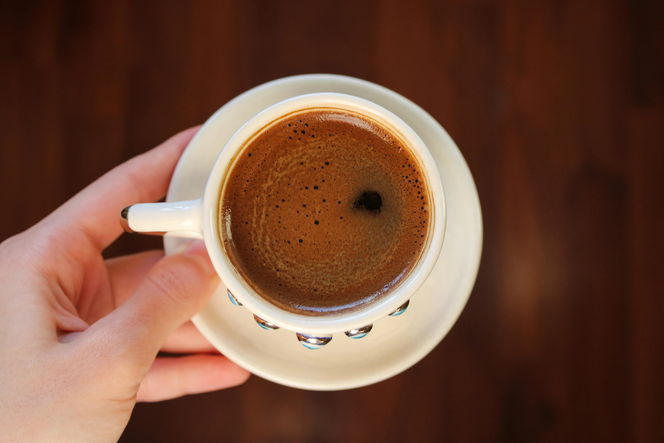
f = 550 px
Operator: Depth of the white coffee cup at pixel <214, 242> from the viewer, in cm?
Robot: The white coffee cup at pixel <214, 242> sits about 15.8 centimeters away.
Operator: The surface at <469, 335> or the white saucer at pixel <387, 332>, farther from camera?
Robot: The surface at <469, 335> sits farther back.
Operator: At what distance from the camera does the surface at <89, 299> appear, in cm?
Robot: Close to 20.4 centimeters.
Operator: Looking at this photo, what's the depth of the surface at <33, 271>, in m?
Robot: Its depth is about 0.179 meters.
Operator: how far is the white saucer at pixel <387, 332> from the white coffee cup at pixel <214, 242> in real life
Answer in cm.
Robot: Somewhere around 6.7 centimeters.
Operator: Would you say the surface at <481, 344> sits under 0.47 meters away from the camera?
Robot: yep
